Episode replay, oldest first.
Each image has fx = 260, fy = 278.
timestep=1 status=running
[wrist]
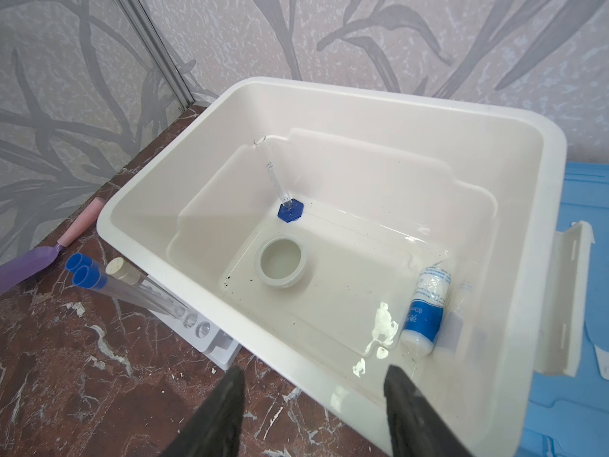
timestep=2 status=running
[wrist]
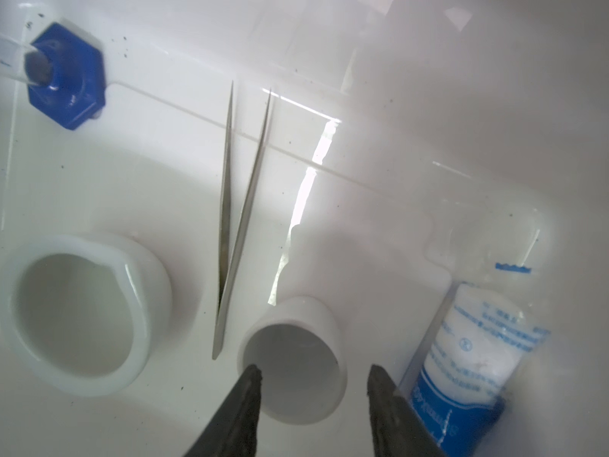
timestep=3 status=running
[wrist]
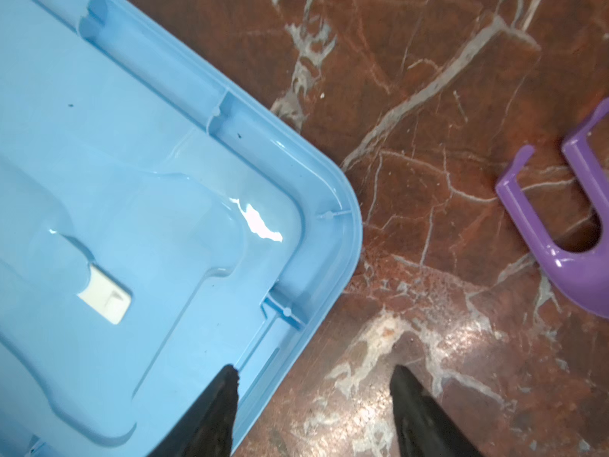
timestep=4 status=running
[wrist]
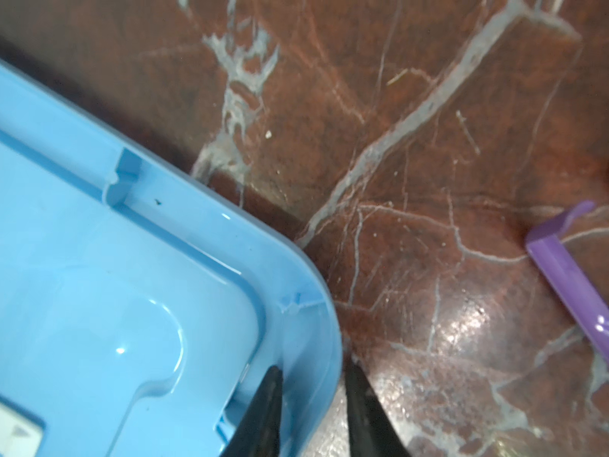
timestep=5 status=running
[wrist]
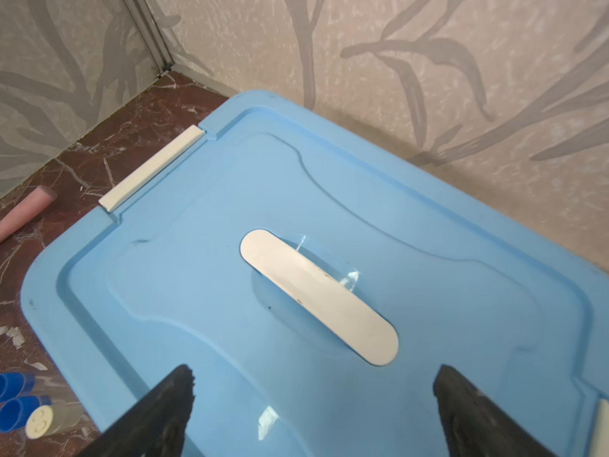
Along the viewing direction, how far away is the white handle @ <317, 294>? 156 millimeters
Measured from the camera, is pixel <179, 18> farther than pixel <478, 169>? yes
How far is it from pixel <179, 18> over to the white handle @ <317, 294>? 593 millimeters
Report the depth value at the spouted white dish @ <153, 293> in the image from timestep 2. 116 millimeters
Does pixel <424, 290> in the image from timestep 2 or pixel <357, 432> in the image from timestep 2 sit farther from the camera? pixel <357, 432> in the image from timestep 2
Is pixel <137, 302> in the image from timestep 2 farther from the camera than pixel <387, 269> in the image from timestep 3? no
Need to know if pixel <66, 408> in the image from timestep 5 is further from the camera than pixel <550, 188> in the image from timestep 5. no
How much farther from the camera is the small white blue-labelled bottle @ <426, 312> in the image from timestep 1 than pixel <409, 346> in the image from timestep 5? 120 millimeters
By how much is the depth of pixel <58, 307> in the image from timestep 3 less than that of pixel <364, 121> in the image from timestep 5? 276 millimeters
